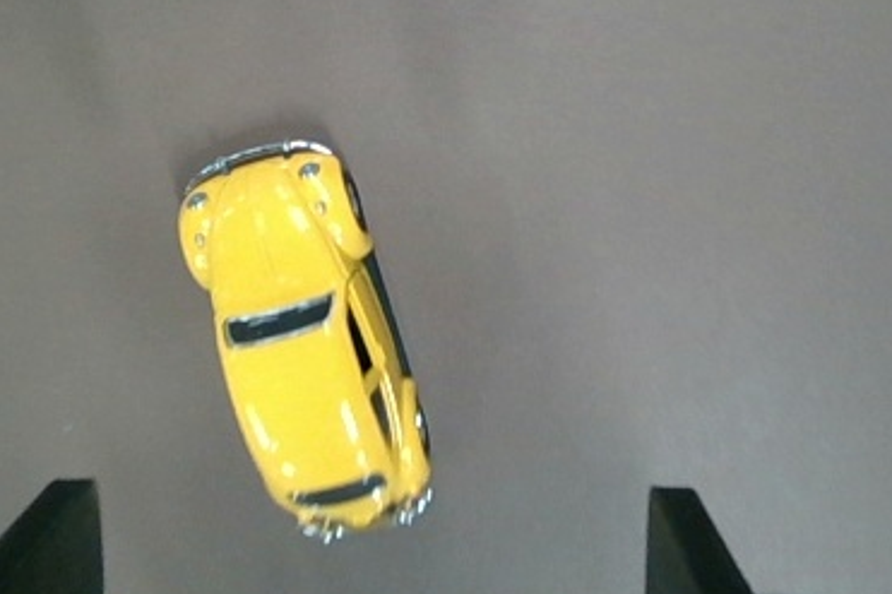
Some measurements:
- tool-frame move to the yellow beetle car at (308, 347): 0.02 metres to the left, 0.01 metres up and 0.07 metres forward.
